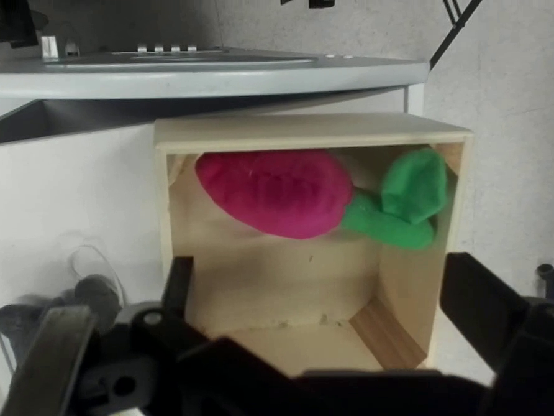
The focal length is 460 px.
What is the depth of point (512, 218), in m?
1.210
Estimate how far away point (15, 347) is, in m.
0.232
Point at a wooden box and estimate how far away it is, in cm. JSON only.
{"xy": [323, 300], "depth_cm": 26.1}
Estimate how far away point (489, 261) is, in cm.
124.5
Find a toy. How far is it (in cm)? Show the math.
Position in the image: (284, 190)
Edge pixels: (213, 200), (445, 198)
Size in pixels = √((445 - 213)² + (200 - 198)²) = 232 px
Physical size ≈ 9.7 cm
Distance = focal length × physical size / size in pixels = 460 × 9.7 / 232 = 19.2 cm
